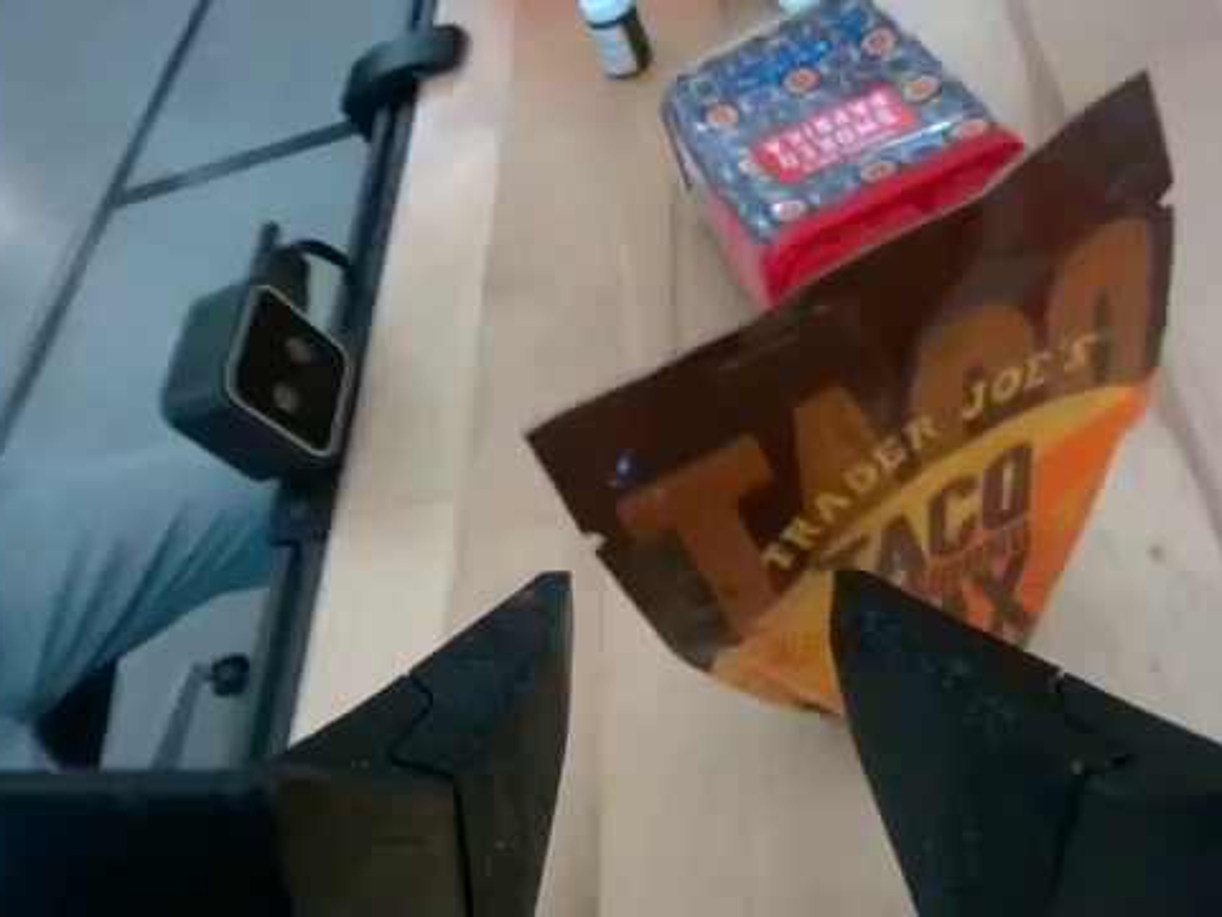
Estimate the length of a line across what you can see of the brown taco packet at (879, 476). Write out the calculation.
Physical size ≈ 8.3 cm
Opposite edges: (642, 615), (1165, 309)
Size in the image = √((1165 - 642)² + (615 - 309)²) = 606 px
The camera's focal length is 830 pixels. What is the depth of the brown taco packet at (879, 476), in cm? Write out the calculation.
Depth = focal length × physical size / size in the image = 830 × 8.3 / 606 = 11.4 cm
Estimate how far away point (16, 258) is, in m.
2.280
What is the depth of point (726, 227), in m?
0.218
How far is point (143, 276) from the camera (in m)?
2.009
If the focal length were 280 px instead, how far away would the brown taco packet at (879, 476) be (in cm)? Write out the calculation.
Depth = focal length × physical size / size in the image = 280 × 8.3 / 606 = 3.8 cm
